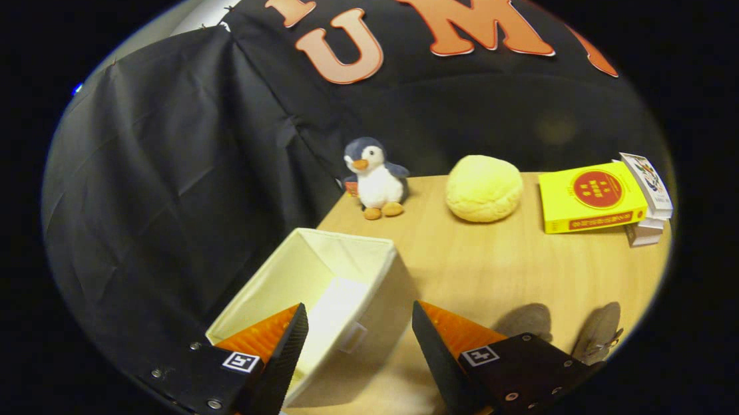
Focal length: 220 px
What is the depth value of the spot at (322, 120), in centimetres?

roughly 86.7 cm

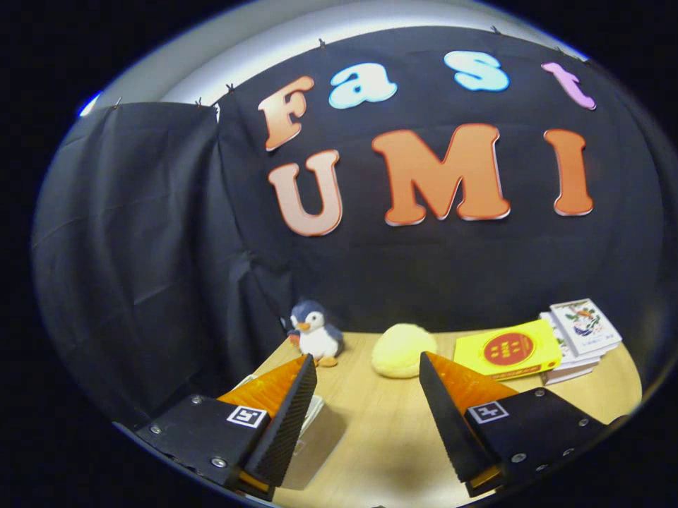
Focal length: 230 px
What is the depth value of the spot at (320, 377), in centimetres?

roughly 58.1 cm

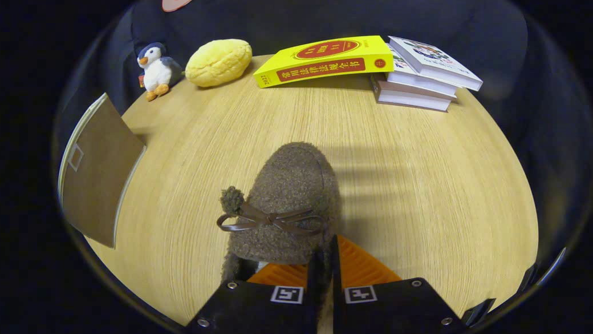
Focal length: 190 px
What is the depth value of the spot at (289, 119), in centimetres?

roughly 29.2 cm

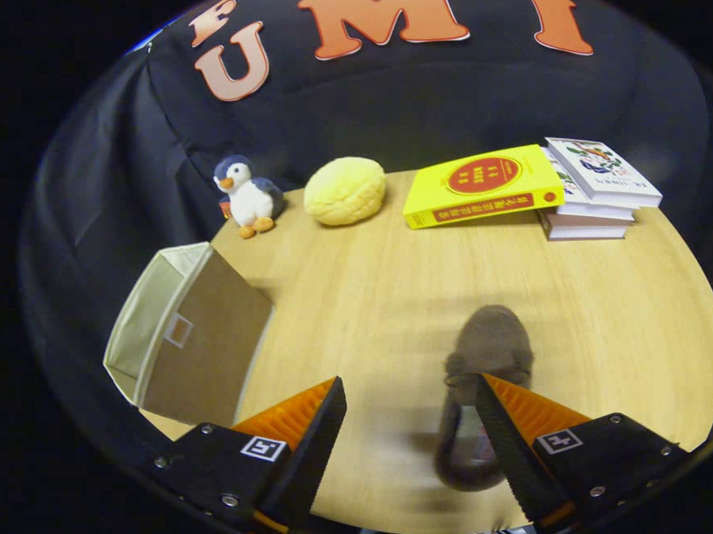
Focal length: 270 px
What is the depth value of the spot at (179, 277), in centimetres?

roughly 44.2 cm

